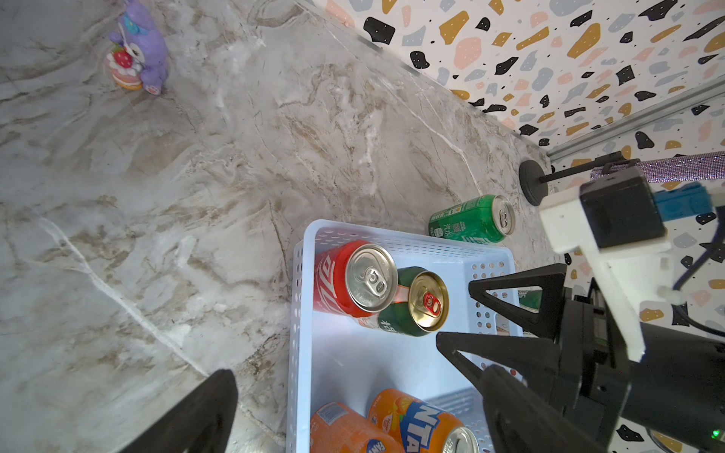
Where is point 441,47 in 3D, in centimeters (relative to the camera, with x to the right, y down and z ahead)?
(14.8, -31.4, 45.3)

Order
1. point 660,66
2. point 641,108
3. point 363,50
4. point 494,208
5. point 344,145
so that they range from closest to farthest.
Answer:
point 494,208
point 344,145
point 363,50
point 660,66
point 641,108

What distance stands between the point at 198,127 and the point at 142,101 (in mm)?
50

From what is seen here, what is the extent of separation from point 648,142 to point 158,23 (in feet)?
3.14

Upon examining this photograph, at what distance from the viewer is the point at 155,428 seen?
0.216 ft

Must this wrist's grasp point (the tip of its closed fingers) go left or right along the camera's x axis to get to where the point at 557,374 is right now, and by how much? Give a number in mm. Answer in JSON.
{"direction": "right", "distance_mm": 106}

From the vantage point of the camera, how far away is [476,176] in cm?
53.1

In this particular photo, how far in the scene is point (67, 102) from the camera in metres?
0.22

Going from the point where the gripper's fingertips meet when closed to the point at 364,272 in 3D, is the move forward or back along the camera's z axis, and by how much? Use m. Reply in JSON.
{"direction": "forward", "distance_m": 0.119}

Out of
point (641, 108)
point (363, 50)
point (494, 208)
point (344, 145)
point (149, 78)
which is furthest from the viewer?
point (641, 108)

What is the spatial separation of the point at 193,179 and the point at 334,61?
0.873 feet

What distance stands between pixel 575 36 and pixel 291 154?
525mm

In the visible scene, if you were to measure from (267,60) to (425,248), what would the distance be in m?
0.31

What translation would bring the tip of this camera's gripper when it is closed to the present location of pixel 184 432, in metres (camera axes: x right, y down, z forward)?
(-0.046, -0.001, -0.028)

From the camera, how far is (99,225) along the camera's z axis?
21.8 cm

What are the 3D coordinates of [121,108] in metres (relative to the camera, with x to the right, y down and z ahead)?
(-0.223, -0.113, 0.240)

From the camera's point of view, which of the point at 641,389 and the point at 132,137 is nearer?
the point at 641,389

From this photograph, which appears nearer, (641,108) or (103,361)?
(103,361)

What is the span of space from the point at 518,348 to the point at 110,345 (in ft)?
1.01

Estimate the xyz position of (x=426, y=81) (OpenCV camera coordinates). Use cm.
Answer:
(13.1, -27.9, 49.0)

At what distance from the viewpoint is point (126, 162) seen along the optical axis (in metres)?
0.23

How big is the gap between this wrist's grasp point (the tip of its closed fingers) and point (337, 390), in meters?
0.24

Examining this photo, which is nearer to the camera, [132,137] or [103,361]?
[103,361]

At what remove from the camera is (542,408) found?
0.07 metres

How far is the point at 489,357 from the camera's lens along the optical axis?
0.544 ft

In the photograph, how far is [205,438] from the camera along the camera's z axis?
0.259ft

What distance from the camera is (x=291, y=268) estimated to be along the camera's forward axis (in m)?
0.30
